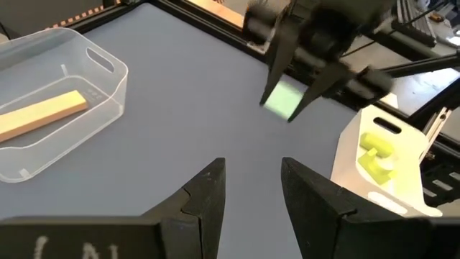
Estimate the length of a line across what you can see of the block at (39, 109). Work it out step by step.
Physical span ≈ 3.2 cm
Edges: (37, 102), (44, 124)
Span in pixels = √((44 − 37)² + (124 − 102)²) = 23 px
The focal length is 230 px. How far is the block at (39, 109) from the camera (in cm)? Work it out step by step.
Distance from the camera = focal length × physical span ÷ span in pixels = 230 × 3.2 ÷ 23 = 32.0 cm
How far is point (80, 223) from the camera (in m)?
0.035
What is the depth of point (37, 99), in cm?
34.6
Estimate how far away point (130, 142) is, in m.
0.349
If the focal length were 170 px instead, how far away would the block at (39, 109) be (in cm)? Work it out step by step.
Distance from the camera = focal length × physical span ÷ span in pixels = 170 × 3.2 ÷ 23 = 23.7 cm
